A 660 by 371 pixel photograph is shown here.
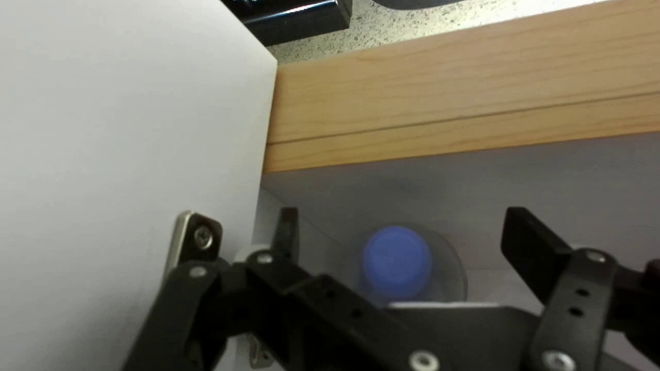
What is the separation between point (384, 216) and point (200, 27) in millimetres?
150

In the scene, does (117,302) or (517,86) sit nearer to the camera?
(117,302)

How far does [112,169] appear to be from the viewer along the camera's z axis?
117 mm

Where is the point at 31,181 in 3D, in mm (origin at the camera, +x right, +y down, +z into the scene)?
(-77, -1, 96)

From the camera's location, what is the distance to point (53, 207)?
0.329 ft

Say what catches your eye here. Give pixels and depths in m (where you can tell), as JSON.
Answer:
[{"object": "white panel", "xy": [139, 129], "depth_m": 0.127}, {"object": "round blue cap", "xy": [396, 263]}]

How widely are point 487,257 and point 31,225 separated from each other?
325 millimetres

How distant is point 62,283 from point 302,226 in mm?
164

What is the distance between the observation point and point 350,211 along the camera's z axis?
238mm

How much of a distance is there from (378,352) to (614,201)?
0.193 meters

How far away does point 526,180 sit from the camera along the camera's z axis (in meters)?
0.181

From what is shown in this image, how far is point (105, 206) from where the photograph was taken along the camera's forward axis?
113mm

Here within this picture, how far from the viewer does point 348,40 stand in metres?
0.586

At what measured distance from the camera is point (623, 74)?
0.152 m

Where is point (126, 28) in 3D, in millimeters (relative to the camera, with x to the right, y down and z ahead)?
(-69, -53, 127)

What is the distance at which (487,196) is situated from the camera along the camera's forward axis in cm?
20.3

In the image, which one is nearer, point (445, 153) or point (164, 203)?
point (164, 203)

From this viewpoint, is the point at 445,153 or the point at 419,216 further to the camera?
the point at 419,216
